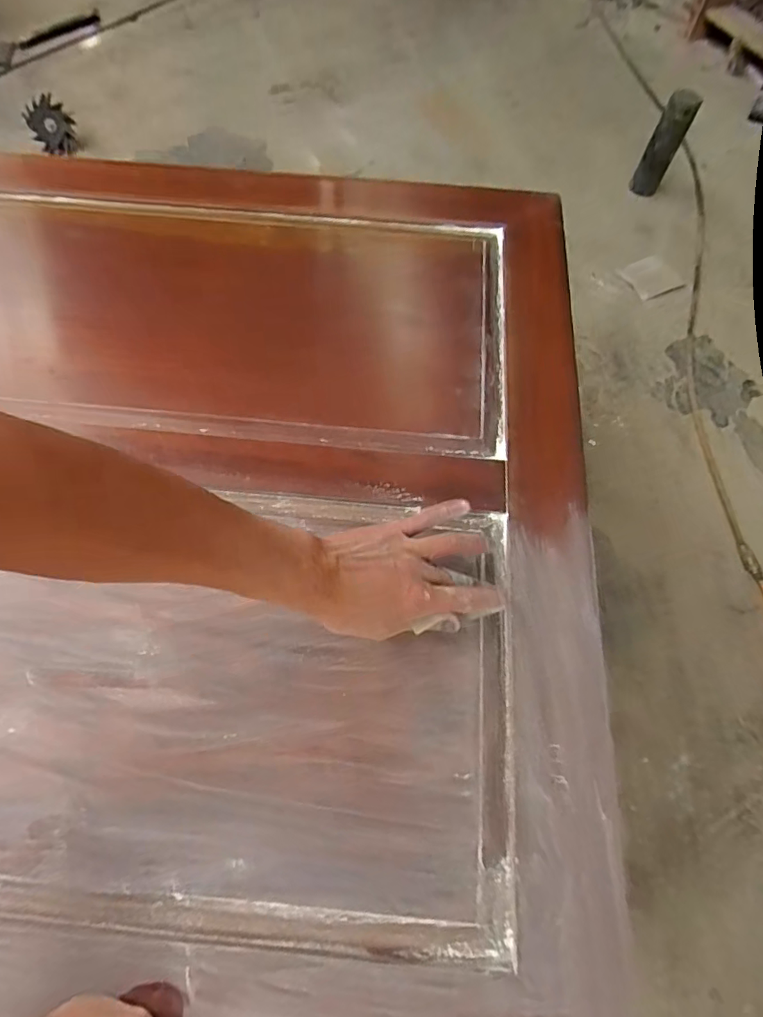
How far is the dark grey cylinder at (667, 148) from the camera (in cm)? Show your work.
Edges: (691, 90), (637, 195)
True span ≈ 27.4 cm
Span in pixels = √((691 - 637)² + (195 - 90)²) = 118 px
Focal length ≈ 520 px
Depth = focal length · true span / span in pixels = 520 · 27.4 / 118 = 120.7 cm
